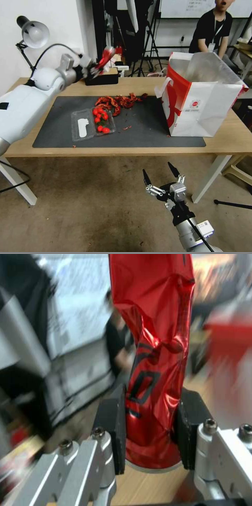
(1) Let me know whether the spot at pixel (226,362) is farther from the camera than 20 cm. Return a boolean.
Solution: True
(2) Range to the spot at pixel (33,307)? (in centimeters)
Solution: 91.8 cm
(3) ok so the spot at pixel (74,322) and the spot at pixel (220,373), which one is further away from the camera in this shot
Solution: The spot at pixel (74,322)
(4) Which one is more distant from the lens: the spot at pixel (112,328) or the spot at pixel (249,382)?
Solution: The spot at pixel (112,328)
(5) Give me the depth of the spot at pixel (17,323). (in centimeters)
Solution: 82.2 cm
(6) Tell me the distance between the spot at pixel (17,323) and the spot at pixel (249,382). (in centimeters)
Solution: 92.2 cm
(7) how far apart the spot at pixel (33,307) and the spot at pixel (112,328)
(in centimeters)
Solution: 101.1 cm
